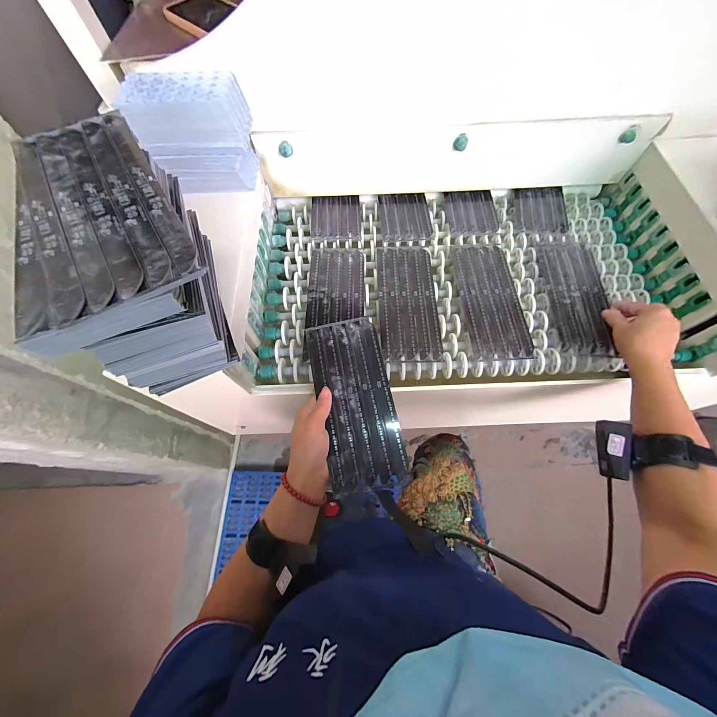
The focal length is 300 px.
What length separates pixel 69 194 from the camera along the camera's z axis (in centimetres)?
25.0

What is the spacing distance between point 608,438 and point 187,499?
147.2cm

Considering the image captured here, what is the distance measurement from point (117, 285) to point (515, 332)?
0.505 metres

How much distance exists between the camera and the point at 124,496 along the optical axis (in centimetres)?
163.1

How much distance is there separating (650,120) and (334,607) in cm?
84.8

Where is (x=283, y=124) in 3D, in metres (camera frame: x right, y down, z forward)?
(-0.124, -0.387, 0.503)

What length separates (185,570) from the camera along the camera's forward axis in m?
1.171

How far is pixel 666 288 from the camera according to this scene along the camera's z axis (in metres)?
0.531

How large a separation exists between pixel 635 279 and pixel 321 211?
1.946 ft

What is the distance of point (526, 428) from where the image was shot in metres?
1.314

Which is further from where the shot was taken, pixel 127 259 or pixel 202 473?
pixel 202 473

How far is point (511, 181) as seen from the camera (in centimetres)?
59.5

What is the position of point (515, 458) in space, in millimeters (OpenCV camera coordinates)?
(661, 420, 1279)

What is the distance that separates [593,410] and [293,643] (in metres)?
0.531

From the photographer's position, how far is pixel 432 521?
22.17 inches

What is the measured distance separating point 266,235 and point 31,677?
206.4cm

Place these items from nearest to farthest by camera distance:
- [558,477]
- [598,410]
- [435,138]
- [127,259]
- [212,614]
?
[127,259] < [212,614] < [598,410] < [435,138] < [558,477]

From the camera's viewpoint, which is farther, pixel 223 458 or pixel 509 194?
pixel 223 458

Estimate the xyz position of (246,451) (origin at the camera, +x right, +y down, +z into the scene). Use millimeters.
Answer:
(-502, 417, 1369)

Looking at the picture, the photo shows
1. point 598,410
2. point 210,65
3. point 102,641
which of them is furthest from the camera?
point 102,641

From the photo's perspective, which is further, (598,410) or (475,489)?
(475,489)

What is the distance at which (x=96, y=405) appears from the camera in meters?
0.665

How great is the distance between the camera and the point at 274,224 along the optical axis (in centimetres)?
62.6
